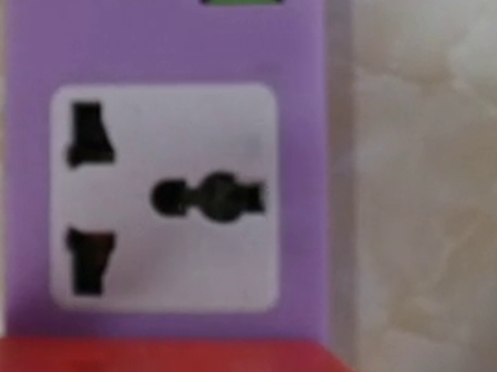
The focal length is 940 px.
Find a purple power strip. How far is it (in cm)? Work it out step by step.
Position in the image: (111, 8)
Opposite edges: (10, 28), (322, 28)
Apparent size = 322 - 10 = 312 px
Actual size ≈ 4.8 cm
Distance from the camera = focal length · actual size / apparent size = 940 · 4.8 / 312 = 14.5 cm
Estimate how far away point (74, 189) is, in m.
0.14
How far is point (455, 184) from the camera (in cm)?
16.4
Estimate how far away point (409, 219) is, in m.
0.17
